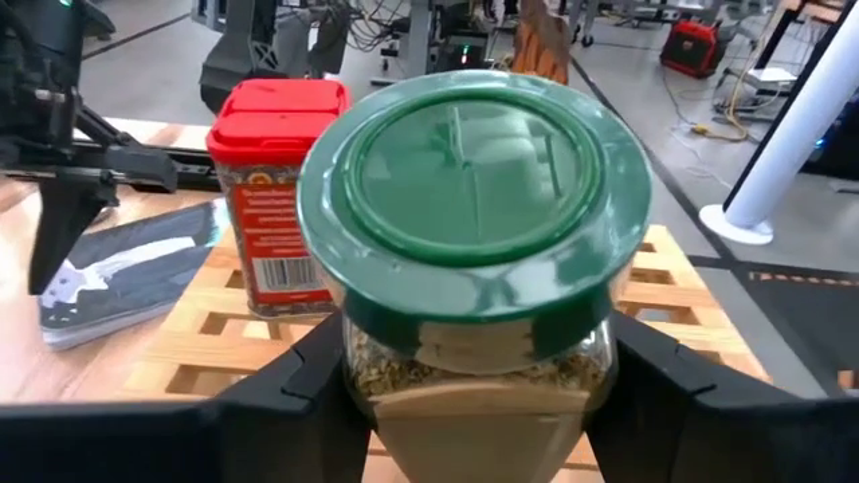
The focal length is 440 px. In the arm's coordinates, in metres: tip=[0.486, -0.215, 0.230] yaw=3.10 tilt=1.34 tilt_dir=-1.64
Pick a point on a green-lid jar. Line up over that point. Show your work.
Green-lid jar: pixel (473, 167)
Where the gripper would land: (471, 315)
Error right in the image ~ -0.008 m
Error up in the image ~ -0.018 m (measured in the arm's xy plane; from this camera angle, the point appears above the landing spot)
Image right, in the arm's axes = (cos(yaw), sin(yaw)) = (cos(3.10), sin(3.10)) = (-0.999, 0.042)
Image up, in the arm's axes = (-sin(yaw), cos(yaw)) = (-0.042, -0.999)
Move = error right * image right + error up * image up = -0.008 * (-0.999, 0.042) + (-0.018) * (-0.042, -0.999) = (0.009, 0.018) m
New position = tip + move = (0.486, -0.215) + (0.009, 0.018) = (0.495, -0.197) m
Distance to move = sqrt(0.009**2 + 0.018**2) = 0.02012 m
Lined up already (within 0.02 m)? 0.02012 >= 0.02, so no
